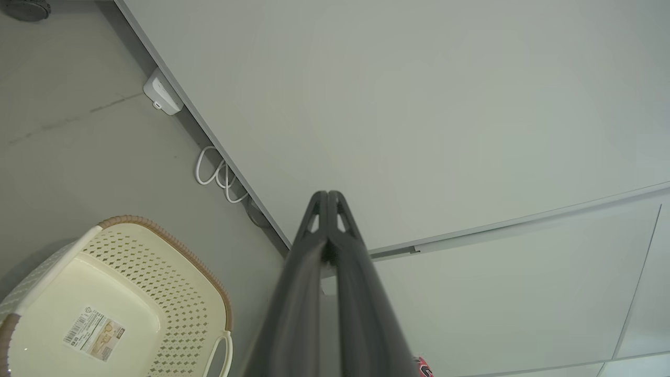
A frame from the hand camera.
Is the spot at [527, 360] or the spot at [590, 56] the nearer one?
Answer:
the spot at [590, 56]
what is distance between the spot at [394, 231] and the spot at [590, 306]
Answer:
94 cm
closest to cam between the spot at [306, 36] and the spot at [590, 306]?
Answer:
the spot at [306, 36]
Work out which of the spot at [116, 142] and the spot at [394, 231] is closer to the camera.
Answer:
the spot at [116, 142]
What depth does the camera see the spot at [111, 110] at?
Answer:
52 cm
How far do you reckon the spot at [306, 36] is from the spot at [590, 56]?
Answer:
61 cm
